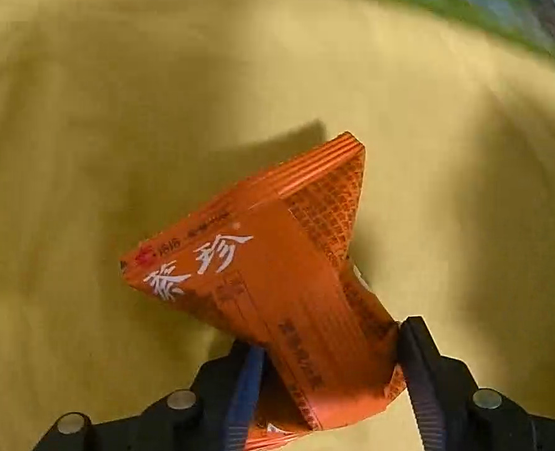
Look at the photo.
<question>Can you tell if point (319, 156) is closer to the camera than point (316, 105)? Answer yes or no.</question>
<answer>yes</answer>
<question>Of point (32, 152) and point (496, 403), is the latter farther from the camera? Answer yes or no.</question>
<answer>no</answer>
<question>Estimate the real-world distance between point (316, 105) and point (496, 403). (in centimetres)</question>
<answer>about 12.7 cm</answer>
